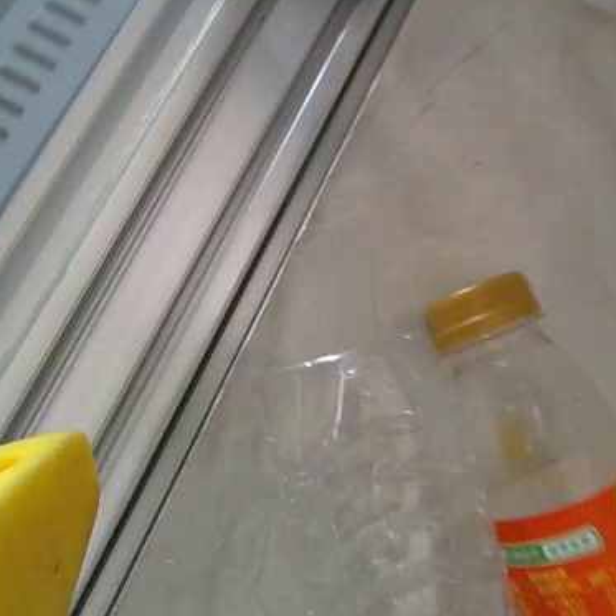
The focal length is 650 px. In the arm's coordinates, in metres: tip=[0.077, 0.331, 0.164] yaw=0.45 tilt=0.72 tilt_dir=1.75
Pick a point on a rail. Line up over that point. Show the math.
Rail: pixel (241, 205)
Spot straight below the gripper: (264, 413)
Error right in the picture ~ -0.009 m
Error up in the picture ~ 0.078 m
Picture right, in the arm's axes = (cos(yaw), sin(yaw)) = (cos(0.45), sin(0.45)) = (0.900, 0.435)
Picture up, in the arm's axes = (-sin(yaw), cos(yaw)) = (-0.435, 0.900)
Move = error right * picture right + error up * picture up = -0.009 * (0.900, 0.435) + 0.078 * (-0.435, 0.900) = (-0.042, 0.066) m
Target = tip + move = (0.077, 0.331) + (-0.042, 0.066) = (0.035, 0.397) m
Distance to move = sqrt((-0.042)**2 + 0.066**2) = 0.078 m
Already lined up (within 0.02 m)? 0.078 >= 0.02, so no
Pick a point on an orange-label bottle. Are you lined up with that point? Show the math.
Orange-label bottle: pixel (530, 436)
Spot straight below the gripper: (264, 413)
Error right in the picture ~ 0.086 m
Error up in the picture ~ -0.007 m
Picture right, in the arm's axes = (cos(yaw), sin(yaw)) = (cos(0.45), sin(0.45)) = (0.900, 0.435)
Picture up, in the arm's axes = (-sin(yaw), cos(yaw)) = (-0.435, 0.900)
Move = error right * picture right + error up * picture up = 0.086 * (0.900, 0.435) + (-0.007) * (-0.435, 0.900) = (0.080, 0.031) m
Target = tip + move = (0.077, 0.331) + (0.080, 0.031) = (0.157, 0.362) m
Distance to move = sqrt(0.080**2 + 0.031**2) = 0.086 m
Lined up (within 0.02 m)? 0.086 >= 0.02, so no
